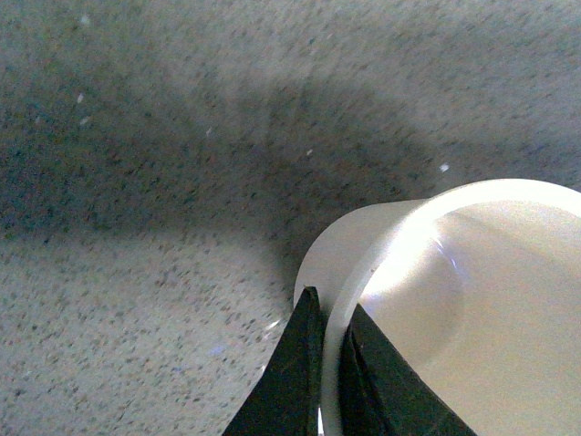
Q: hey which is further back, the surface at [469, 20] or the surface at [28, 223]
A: surface at [469, 20]
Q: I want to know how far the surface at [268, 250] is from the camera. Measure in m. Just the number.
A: 0.18
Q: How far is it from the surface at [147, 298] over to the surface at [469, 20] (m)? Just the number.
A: 0.22
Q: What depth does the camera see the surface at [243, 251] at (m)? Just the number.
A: 0.18
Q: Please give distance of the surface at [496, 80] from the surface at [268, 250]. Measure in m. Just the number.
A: 0.15
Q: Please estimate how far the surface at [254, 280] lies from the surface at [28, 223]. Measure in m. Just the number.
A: 0.11
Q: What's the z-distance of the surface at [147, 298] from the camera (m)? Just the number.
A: 0.17
